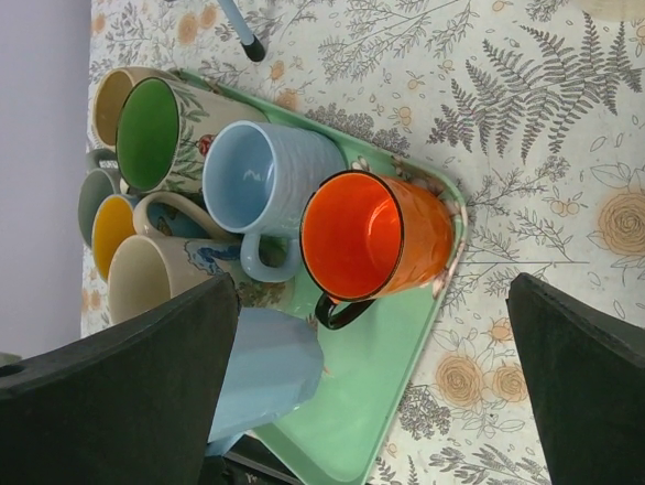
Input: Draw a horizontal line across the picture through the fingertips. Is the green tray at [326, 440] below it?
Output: Yes.
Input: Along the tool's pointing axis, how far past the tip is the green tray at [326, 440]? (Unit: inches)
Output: The green tray at [326, 440] is 1.9 inches ahead.
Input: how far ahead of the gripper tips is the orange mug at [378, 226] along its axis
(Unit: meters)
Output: 0.174 meters or so.
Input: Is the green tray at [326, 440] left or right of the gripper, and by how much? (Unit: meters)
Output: Roughly 0.044 meters left for the green tray at [326, 440].
